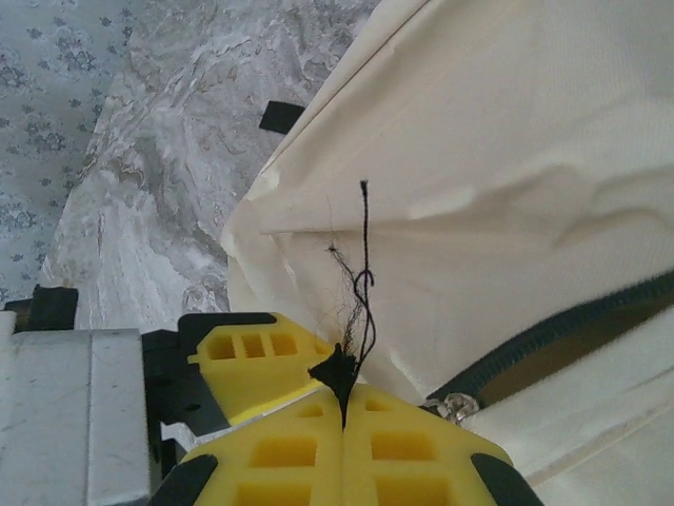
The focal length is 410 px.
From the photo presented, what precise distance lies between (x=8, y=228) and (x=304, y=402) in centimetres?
63.6

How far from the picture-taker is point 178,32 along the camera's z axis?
0.457 m

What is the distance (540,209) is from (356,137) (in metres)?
0.111

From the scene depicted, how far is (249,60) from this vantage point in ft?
1.241

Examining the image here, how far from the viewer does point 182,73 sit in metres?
0.437

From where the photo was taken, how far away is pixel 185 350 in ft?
0.486

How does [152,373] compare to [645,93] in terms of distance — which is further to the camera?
[645,93]

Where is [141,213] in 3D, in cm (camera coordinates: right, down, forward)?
(-21.0, -4.3, 43.8)

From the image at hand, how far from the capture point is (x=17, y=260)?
1.853ft

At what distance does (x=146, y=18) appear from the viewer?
1.645 ft

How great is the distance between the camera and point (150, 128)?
0.456m

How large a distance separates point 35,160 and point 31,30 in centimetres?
15.6

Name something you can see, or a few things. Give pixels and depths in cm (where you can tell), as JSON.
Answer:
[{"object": "bench", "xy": [158, 179], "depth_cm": 43.0}, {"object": "zipper", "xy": [561, 323]}, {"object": "slider", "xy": [458, 406]}]

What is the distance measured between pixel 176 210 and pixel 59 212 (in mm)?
299

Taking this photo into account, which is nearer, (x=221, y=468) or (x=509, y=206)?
(x=221, y=468)

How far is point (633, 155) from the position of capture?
170mm

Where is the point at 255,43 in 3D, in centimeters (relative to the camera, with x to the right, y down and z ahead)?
(-7.7, -19.4, 37.8)

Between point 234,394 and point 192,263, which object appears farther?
point 192,263
